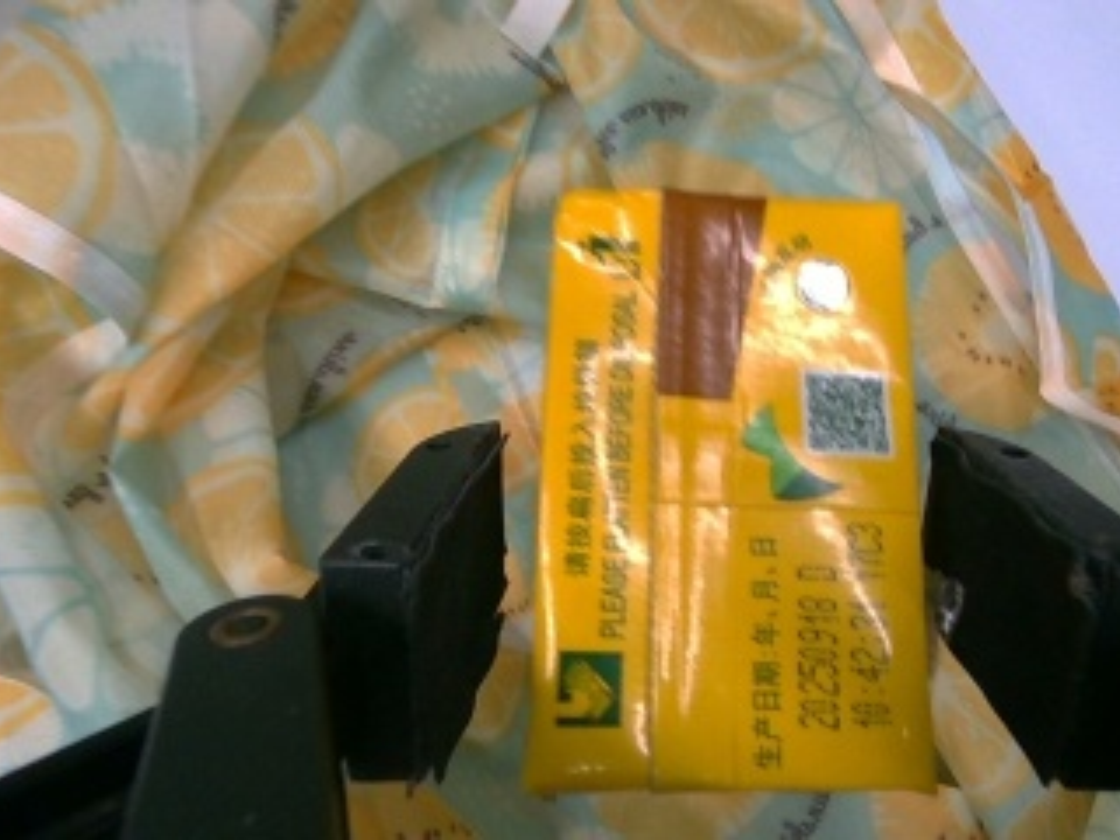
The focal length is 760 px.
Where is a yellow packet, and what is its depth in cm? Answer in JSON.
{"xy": [722, 351], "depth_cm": 11.0}
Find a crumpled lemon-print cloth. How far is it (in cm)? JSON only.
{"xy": [229, 264], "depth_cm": 13.8}
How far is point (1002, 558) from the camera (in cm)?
8.3
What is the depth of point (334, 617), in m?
0.067
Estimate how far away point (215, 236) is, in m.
0.137
